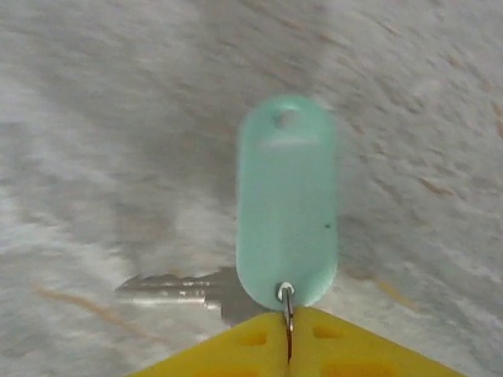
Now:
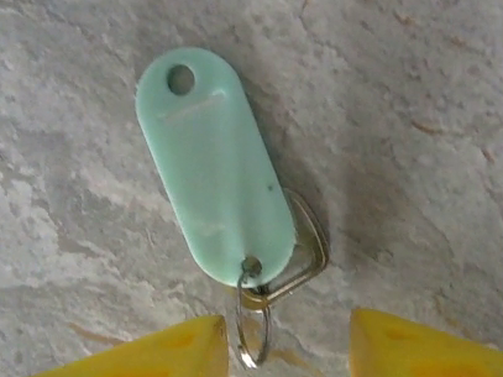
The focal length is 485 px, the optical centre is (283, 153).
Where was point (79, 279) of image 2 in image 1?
[37, 245]
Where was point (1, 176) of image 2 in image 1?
out of view
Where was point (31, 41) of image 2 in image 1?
out of view
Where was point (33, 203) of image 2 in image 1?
out of view
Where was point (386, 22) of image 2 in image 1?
[274, 26]
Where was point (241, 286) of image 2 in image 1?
moved
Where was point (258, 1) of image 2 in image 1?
[176, 13]
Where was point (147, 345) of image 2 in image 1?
on the gripper
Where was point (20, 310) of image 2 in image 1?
out of view
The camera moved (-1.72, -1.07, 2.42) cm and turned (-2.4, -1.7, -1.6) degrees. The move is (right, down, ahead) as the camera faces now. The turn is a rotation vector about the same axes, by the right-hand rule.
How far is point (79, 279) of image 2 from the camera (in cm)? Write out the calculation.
Match in image 1: (37, 245)
Lens distortion: small
With the camera's turn undone = (37, 245) rotated by (2.4, 1.7, 1.6) degrees = (54, 216)
Disparity in y = 216 - 279 = -63 px
Pixels from centre = 216 - 153 = 63 px
Depth = (focal length × move down - pixels from centre × move ahead) / disparity = (485 × (-1.07) - 63 × 2.42) / (-63) = (-518.95 - 152.46) / (-63) = -671.41 / (-63) = 10.7 cm
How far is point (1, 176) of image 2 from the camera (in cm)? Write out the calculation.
Match in image 1: out of view, so can't triangulate
Depth by eye ≈ 10.9 cm
